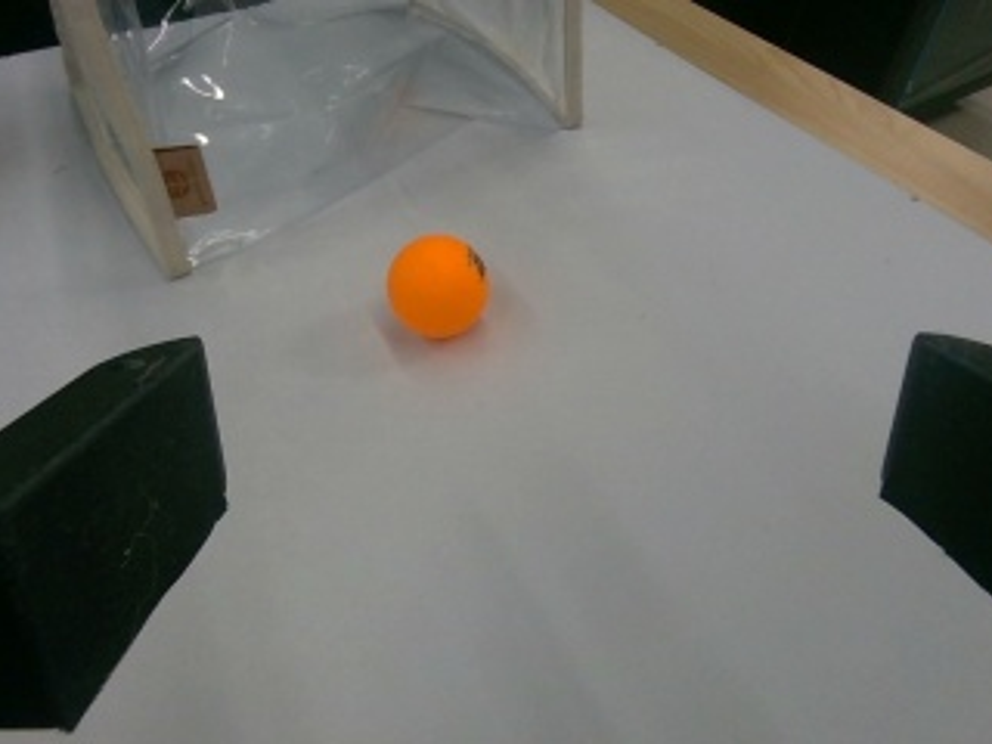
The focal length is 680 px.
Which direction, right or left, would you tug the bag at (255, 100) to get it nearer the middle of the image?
Right
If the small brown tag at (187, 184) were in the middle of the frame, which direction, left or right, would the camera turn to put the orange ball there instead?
Right
